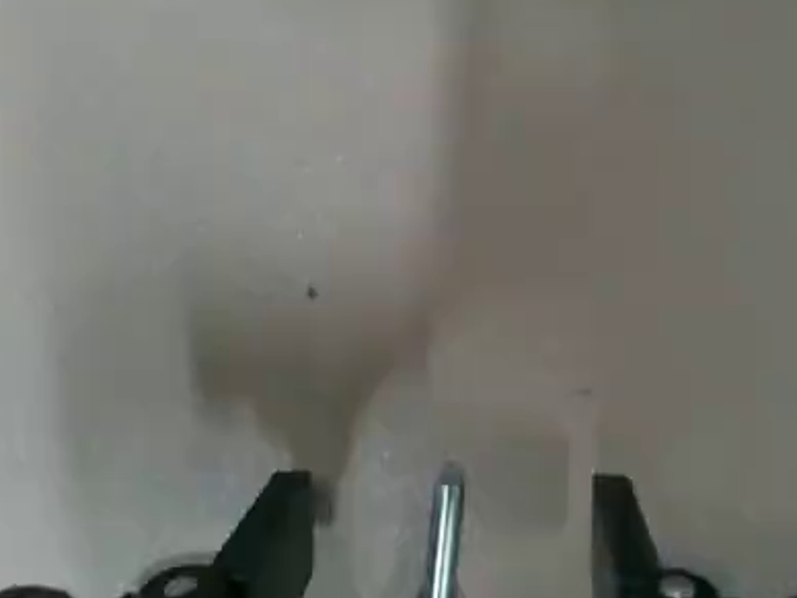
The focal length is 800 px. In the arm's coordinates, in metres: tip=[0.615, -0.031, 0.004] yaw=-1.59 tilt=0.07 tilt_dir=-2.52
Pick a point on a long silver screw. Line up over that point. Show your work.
Long silver screw: pixel (438, 555)
Spot straight below the gripper: (455, 486)
Offset right in the picture ≈ -0.004 m
Offset up in the picture ≈ -0.015 m
Picture right, in the arm's axes = (cos(yaw), sin(yaw)) = (cos(-1.59), sin(-1.59)) = (-0.019, -1.000)
Picture up, in the arm's axes = (-sin(yaw), cos(yaw)) = (1.000, -0.019)
Move = offset right * picture right + offset up * picture up = -0.004 * (-0.019, -1.000) + (-0.015) * (1.000, -0.019) = (-0.015, 0.004) m
Target = tip + move = (0.615, -0.031) + (-0.015, 0.004) = (0.600, -0.027) m
Distance to move = sqrt((-0.015)^2 + 0.004^2) = 0.016 m
Lined up to begin with (within 0.02 m)? 0.016 < 0.02, so yes
